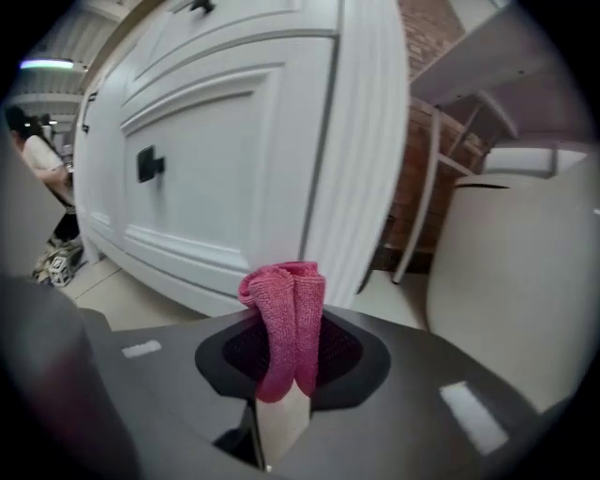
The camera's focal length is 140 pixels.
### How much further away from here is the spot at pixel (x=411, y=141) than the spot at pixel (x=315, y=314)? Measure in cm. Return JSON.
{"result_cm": 34.0}

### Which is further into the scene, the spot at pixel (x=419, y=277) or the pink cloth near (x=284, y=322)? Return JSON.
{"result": "spot at pixel (x=419, y=277)"}

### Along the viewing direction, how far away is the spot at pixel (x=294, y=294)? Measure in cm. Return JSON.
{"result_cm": 8.0}

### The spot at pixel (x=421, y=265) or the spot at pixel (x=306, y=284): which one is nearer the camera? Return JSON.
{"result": "spot at pixel (x=306, y=284)"}

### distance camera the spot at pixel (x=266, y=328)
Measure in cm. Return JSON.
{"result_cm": 8.3}

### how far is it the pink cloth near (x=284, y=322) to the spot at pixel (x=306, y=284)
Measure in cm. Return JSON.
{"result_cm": 2.9}

